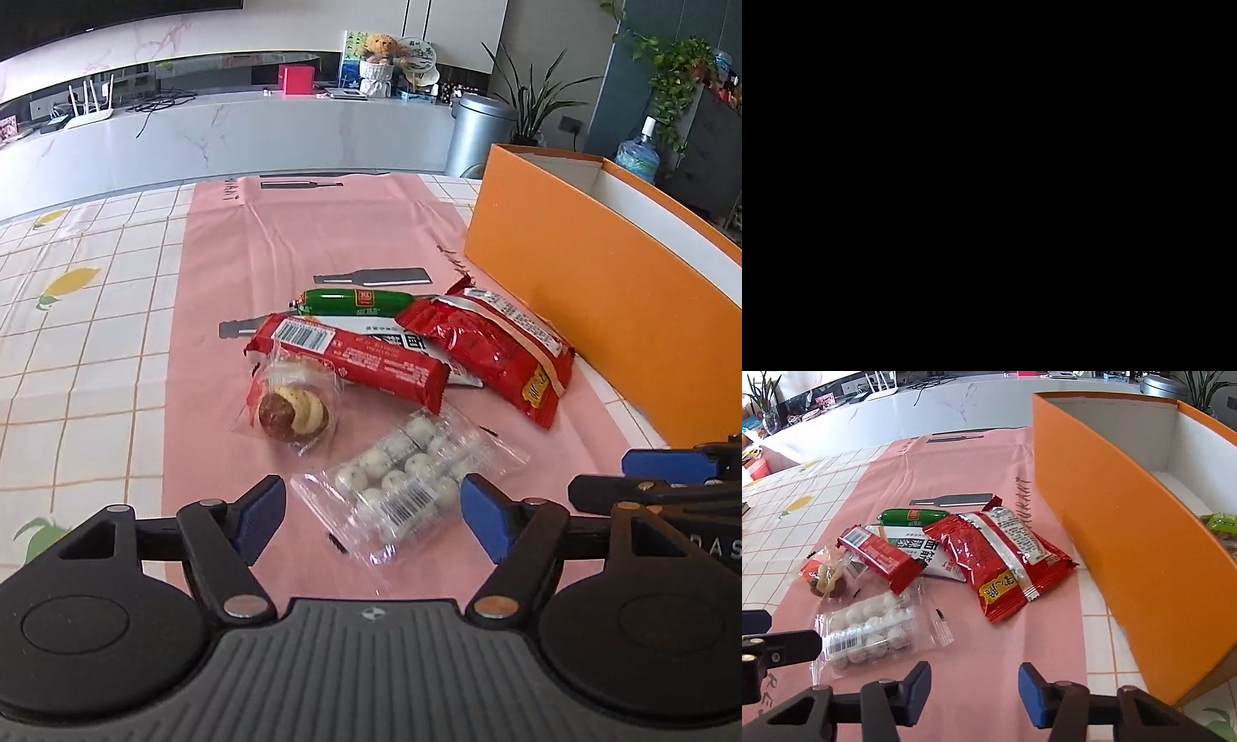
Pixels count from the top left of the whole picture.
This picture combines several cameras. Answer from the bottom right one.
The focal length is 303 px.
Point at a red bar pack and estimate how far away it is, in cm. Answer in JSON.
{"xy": [879, 558], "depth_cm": 24.6}
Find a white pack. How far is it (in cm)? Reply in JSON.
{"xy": [931, 556], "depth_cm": 26.8}
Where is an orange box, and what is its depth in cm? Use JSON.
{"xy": [1133, 552], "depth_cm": 16.8}
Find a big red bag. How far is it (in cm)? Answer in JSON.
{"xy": [1000, 560], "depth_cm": 23.4}
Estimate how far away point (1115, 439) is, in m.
0.305
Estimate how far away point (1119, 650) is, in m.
0.197
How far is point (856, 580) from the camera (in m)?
0.273
